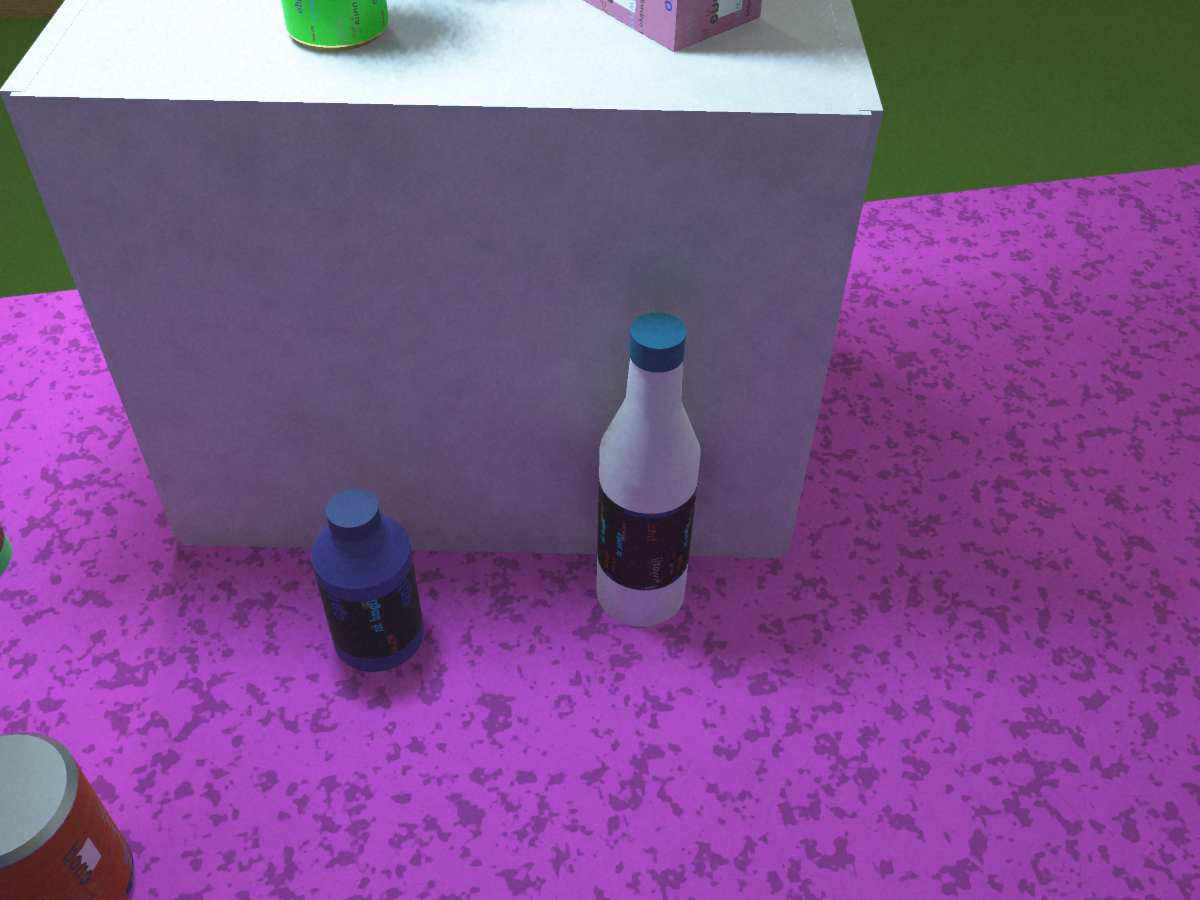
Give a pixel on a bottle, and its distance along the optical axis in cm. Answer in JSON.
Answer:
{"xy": [367, 583], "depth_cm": 67.8}

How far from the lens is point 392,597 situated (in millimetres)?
696

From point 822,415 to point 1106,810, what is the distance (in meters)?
0.351

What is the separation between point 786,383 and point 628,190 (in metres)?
0.165

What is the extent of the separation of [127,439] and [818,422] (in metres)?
0.528

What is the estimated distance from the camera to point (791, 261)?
625 mm

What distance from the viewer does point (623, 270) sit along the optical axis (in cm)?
63.1

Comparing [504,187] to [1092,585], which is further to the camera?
[1092,585]

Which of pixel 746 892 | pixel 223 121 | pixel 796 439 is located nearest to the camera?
pixel 223 121

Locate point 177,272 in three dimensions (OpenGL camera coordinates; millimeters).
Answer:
(-232, 97, -636)

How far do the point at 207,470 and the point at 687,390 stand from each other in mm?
316

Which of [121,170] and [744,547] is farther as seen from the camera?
[744,547]

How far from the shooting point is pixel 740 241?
0.616 metres

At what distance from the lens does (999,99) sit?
2.862m

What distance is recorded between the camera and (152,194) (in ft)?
1.968

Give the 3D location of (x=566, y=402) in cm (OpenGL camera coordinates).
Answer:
(-2.0, 2.9, -70.4)

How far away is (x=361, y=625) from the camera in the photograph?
70.4cm

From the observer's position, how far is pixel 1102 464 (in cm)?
87.7
